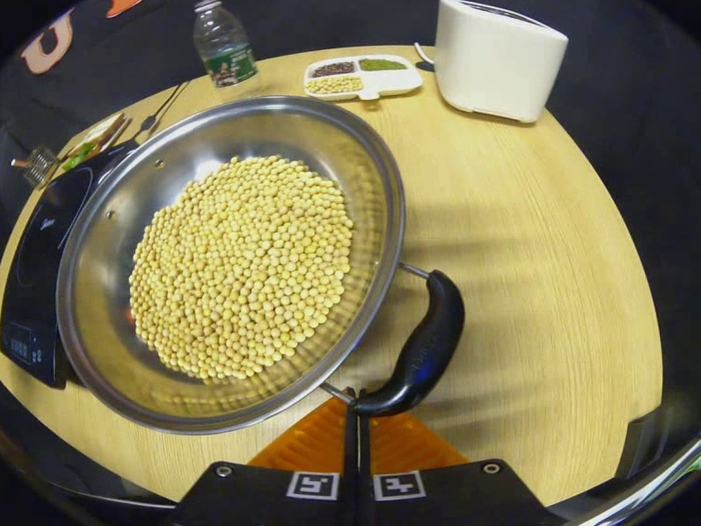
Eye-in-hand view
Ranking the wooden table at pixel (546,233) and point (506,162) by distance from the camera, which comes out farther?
point (506,162)
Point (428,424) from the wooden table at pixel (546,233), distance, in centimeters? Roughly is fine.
19 cm
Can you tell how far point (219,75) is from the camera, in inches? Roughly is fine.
10 in
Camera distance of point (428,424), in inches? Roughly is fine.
6 in
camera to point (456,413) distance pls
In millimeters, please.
154 mm
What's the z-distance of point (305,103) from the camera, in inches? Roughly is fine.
8 in
